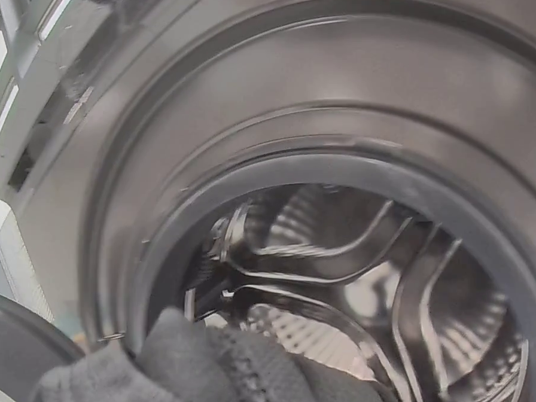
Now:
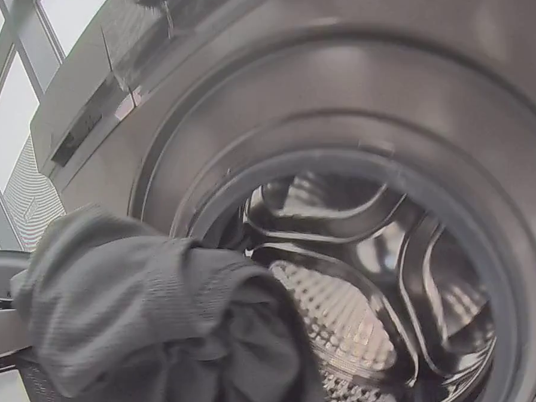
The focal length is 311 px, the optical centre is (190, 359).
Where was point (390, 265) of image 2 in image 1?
[385, 308]
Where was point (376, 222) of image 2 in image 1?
[369, 260]
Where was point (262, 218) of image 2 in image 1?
[243, 256]
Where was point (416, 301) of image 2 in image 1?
[411, 348]
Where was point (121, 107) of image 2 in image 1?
[70, 120]
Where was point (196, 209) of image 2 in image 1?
[148, 237]
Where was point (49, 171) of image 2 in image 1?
[6, 197]
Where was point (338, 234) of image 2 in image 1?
[326, 275]
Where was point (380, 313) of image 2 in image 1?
[370, 361]
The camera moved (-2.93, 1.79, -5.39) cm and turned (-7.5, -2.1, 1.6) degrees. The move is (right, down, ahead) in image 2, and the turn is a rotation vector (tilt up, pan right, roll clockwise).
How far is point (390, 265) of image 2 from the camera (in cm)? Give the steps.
In image 1: (385, 308)
Lens distortion: too large to triangulate
Depth ≈ 40.7 cm
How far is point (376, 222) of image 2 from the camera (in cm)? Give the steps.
In image 1: (369, 260)
Lens distortion: too large to triangulate
Depth ≈ 38.9 cm
